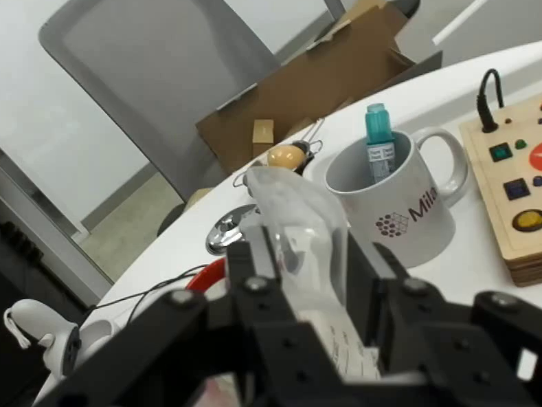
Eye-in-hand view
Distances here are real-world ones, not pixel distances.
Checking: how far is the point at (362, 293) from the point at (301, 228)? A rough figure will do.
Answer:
3 centimeters
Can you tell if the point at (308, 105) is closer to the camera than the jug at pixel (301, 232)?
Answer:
no
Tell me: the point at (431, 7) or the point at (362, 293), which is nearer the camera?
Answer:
the point at (362, 293)
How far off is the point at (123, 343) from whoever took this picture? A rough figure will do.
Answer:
10 centimeters
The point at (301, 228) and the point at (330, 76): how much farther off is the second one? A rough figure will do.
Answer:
93 centimeters
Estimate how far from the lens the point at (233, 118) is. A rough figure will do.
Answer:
112 centimeters
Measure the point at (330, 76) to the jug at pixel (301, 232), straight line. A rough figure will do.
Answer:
98 centimeters
